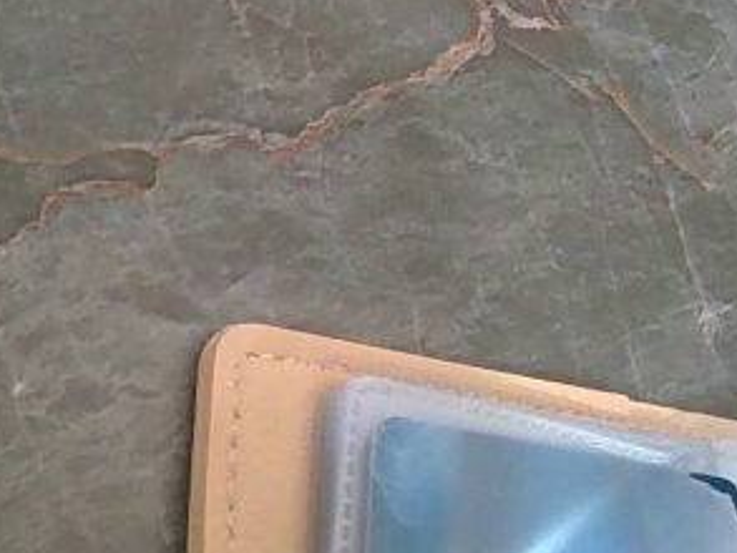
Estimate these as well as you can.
Out of the point at (x=54, y=272) and the point at (x=539, y=164), closest to the camera is the point at (x=54, y=272).
The distance between the lens and the point at (x=1, y=154) is 9.4 centimetres.
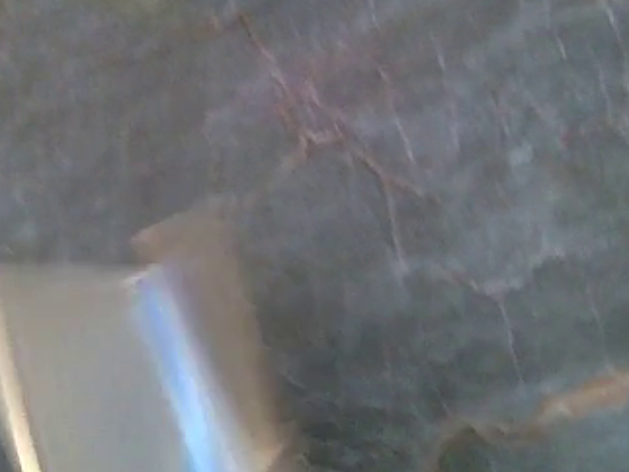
Out of the point at (x=137, y=219) and the point at (x=559, y=217), closest to the camera is the point at (x=559, y=217).
The distance between the lens and the point at (x=487, y=59) is 19.4 centimetres.
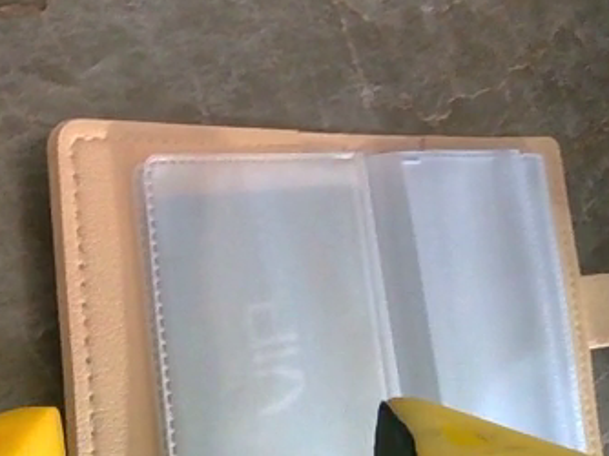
Out of the point at (x=367, y=186) and the point at (x=482, y=194), closest to the camera is the point at (x=367, y=186).
The distance between the lens and the point at (x=196, y=154) is 13.2 centimetres.
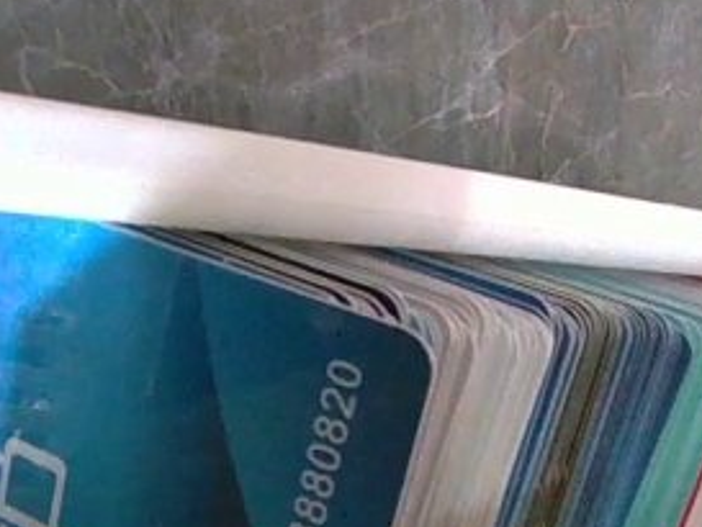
Out of the point at (x=91, y=379) and the point at (x=387, y=32), closest to the camera is the point at (x=91, y=379).
The distance between the lens and the point at (x=664, y=322) is 11.1 centimetres.
